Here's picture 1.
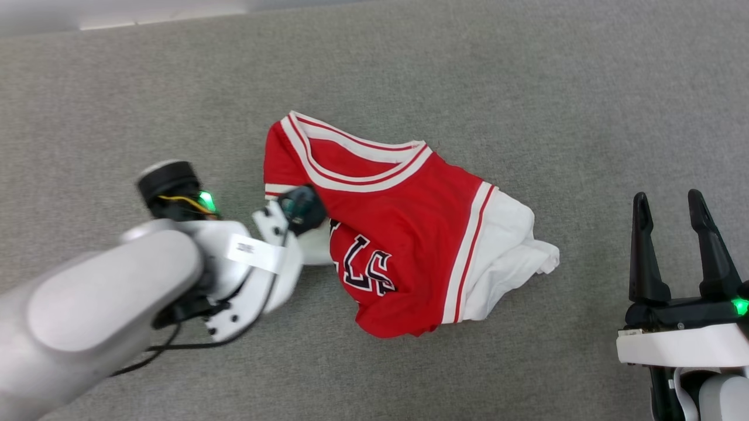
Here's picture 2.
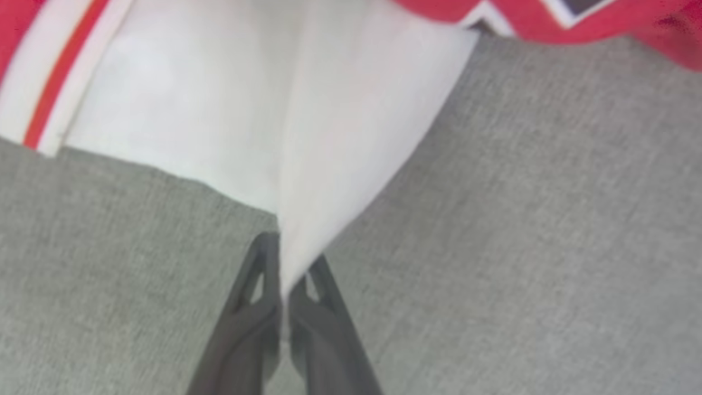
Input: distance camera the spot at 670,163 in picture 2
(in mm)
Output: 126 mm from the camera.
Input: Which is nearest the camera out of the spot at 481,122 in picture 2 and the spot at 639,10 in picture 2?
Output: Closer: the spot at 639,10 in picture 2
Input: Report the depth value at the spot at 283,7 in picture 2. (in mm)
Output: Close to 107 mm.
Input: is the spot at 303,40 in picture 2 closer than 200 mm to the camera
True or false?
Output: True.
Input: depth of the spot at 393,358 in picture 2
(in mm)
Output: The camera is 133 mm from the spot at 393,358 in picture 2.
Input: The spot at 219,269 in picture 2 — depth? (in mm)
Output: 123 mm from the camera.
